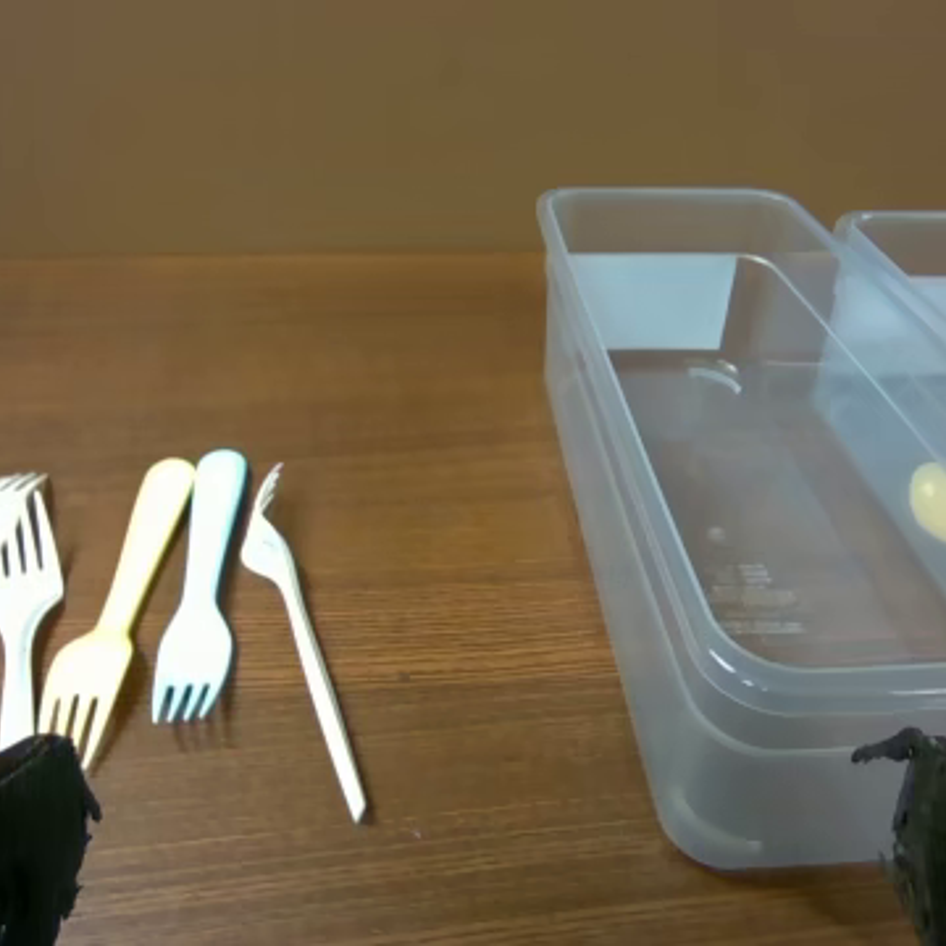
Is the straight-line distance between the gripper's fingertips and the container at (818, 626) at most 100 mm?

No.

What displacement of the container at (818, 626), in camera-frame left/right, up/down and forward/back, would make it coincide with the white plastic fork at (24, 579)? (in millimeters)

308 mm to the left, then 18 mm up, then 1 mm back.

